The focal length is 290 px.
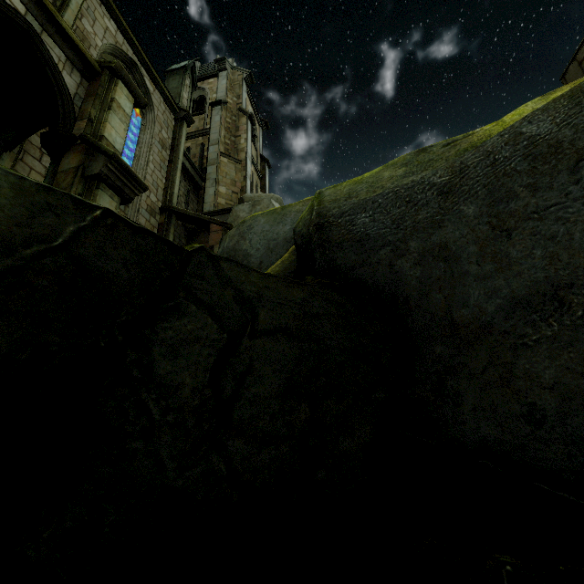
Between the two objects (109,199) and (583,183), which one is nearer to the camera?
(583,183)

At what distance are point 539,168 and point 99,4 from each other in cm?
1604

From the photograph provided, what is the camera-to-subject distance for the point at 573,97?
2.74 metres

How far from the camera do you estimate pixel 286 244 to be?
566cm

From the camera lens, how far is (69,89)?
5922 millimetres

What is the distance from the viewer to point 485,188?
117 inches

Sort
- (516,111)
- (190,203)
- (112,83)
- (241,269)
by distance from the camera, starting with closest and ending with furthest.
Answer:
1. (241,269)
2. (516,111)
3. (112,83)
4. (190,203)

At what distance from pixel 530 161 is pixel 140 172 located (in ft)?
44.5

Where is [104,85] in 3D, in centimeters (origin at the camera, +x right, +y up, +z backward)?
(-403, 444, -627)

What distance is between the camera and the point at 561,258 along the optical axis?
2535 mm

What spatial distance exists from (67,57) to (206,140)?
14.6 m

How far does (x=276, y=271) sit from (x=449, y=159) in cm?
271

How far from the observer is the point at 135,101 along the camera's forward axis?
6.96 meters

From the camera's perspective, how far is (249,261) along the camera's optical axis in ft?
19.3

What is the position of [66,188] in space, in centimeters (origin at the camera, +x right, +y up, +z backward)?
(-400, 183, -517)

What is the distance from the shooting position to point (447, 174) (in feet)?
10.5

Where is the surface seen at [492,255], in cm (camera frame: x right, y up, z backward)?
(195, 35, -284)

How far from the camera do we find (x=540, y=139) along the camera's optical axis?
280 centimetres

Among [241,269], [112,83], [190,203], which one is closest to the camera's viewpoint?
[241,269]

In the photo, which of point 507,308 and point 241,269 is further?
point 507,308

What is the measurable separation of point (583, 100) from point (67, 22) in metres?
13.1

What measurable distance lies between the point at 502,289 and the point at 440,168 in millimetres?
1497

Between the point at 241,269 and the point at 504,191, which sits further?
the point at 504,191
